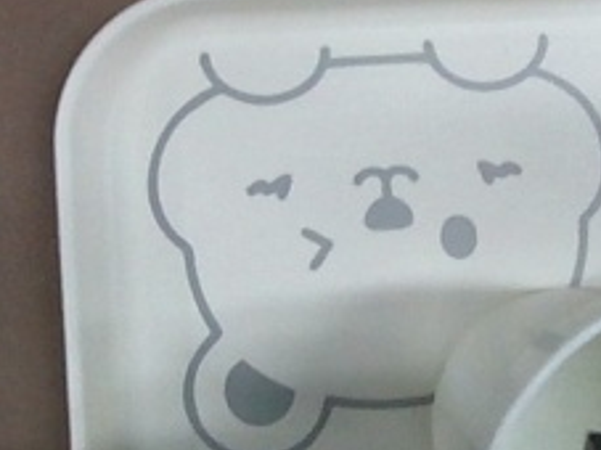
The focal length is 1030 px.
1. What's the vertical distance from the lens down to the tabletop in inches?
9.1 in
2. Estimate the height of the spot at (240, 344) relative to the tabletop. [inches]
0.0 in
